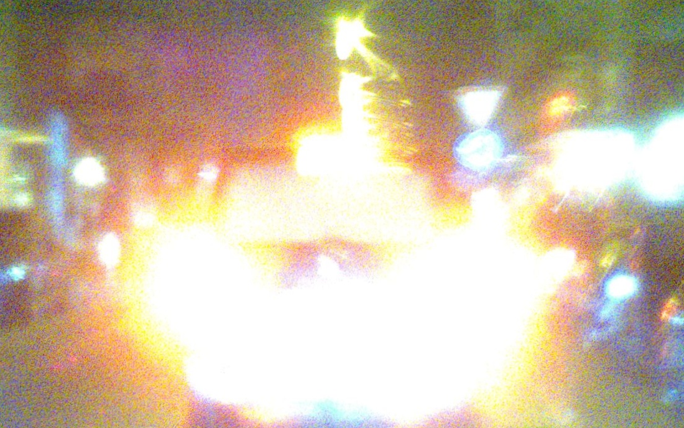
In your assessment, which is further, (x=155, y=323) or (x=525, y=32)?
(x=525, y=32)

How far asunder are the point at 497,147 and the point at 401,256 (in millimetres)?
24714

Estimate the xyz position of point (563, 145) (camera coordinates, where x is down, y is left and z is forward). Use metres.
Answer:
(-1.19, -3.89, 37.43)

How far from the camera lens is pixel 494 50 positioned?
37.5 m

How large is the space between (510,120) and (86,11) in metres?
36.1

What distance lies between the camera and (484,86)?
37.5m

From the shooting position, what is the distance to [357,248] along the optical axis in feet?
42.7

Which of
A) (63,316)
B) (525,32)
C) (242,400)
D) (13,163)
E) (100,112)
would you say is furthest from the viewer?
(100,112)

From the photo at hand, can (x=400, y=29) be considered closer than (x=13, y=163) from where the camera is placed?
Yes

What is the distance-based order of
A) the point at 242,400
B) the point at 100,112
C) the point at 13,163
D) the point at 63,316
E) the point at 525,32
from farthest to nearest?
the point at 100,112, the point at 13,163, the point at 525,32, the point at 63,316, the point at 242,400

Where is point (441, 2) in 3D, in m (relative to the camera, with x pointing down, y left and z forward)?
(-3.68, -1.74, 37.46)

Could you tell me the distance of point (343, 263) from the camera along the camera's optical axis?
42.6ft

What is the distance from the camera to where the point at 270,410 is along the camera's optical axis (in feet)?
42.4

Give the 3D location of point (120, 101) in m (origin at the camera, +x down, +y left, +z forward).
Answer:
(-3.76, 7.42, 71.74)

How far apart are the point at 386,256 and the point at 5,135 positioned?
32870 mm

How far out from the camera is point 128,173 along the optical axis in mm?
72979

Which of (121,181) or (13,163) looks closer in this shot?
(13,163)

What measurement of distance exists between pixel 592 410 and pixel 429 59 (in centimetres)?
2162

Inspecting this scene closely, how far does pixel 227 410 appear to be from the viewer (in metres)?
12.9

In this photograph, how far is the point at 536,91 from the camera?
37447 millimetres

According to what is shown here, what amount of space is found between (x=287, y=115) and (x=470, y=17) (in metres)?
24.6

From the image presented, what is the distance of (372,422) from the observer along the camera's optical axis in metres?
13.0

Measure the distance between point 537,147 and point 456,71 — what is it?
196cm
